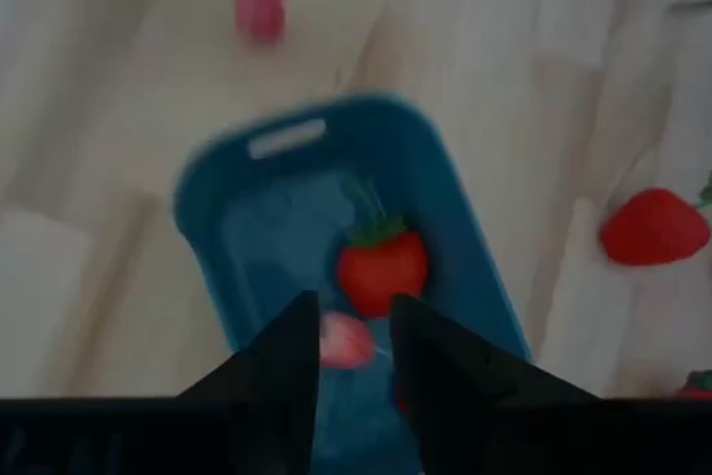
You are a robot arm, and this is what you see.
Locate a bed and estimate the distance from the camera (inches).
I don't see any bed in this image.
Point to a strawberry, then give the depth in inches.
[383, 264], 7.3 in
